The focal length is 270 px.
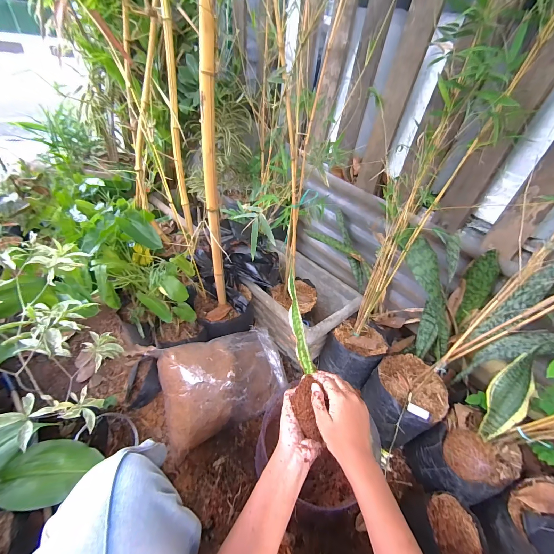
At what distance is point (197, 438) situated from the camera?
0.69 metres

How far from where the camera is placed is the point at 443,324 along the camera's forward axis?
2.508 ft

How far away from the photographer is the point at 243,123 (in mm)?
1167

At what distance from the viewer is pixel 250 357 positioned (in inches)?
32.75

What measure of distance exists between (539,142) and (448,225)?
24.4cm

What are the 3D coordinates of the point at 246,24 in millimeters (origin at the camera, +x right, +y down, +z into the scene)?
(-118, -982, 1061)

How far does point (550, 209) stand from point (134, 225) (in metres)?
0.99

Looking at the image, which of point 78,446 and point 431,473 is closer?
point 78,446

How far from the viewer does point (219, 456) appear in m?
0.72

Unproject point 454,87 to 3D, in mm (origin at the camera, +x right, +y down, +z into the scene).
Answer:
(354, -377, 544)

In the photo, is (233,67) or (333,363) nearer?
(333,363)

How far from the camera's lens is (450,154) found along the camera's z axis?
69.7 cm

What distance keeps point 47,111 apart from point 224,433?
5.674ft

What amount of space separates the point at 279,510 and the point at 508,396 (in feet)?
1.86

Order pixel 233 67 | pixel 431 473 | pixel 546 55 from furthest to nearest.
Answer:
pixel 233 67 → pixel 431 473 → pixel 546 55

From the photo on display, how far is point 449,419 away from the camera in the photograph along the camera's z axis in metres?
0.68

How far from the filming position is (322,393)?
1.356 feet

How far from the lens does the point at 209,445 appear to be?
0.74 m

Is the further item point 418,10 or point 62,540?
point 418,10

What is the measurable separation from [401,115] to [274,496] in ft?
2.98

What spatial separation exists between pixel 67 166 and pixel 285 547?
67.99 inches

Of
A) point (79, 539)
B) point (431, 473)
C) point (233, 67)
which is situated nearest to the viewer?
point (79, 539)

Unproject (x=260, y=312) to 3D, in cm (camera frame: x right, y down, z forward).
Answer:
(-5.9, 12.9, 99.7)
